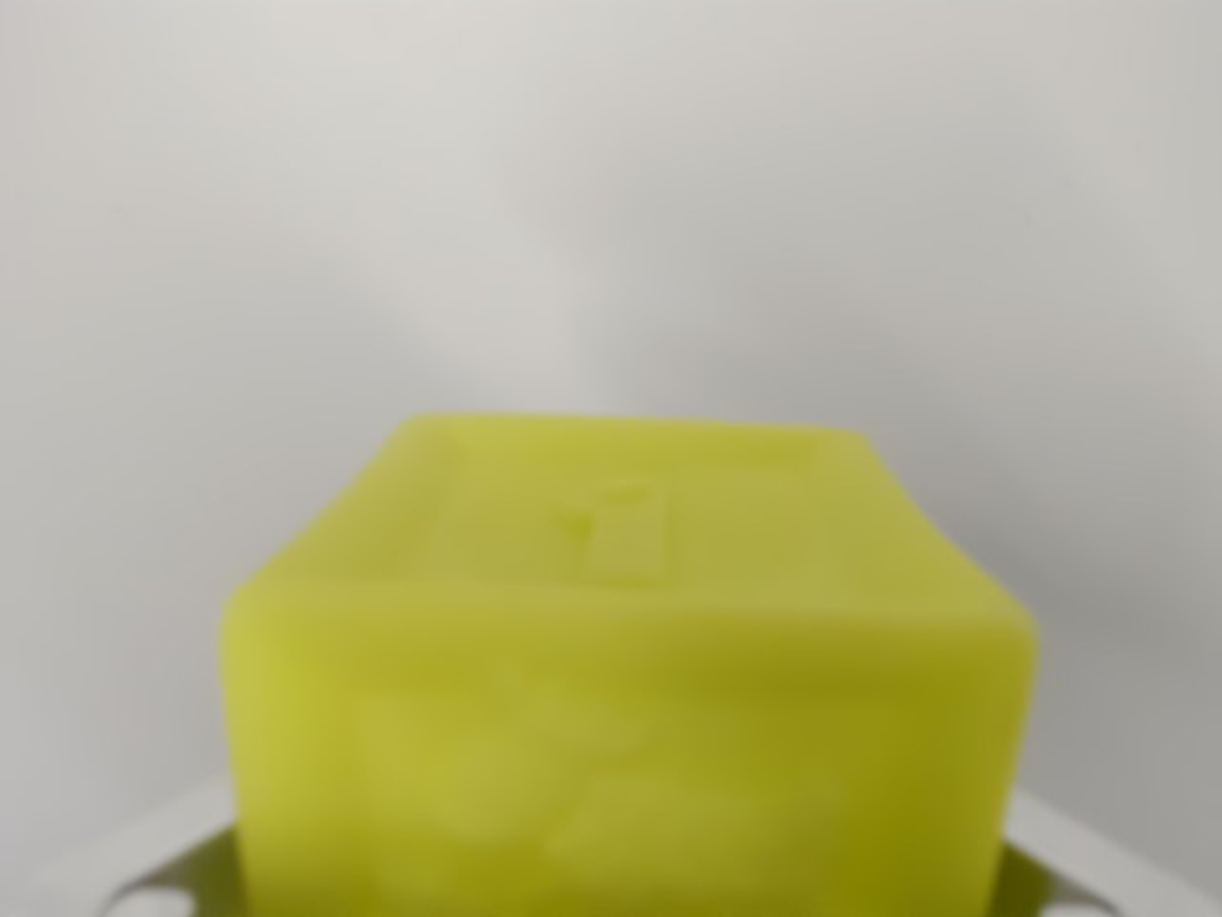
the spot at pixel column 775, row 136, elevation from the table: 0.0cm
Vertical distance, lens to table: 21.9cm
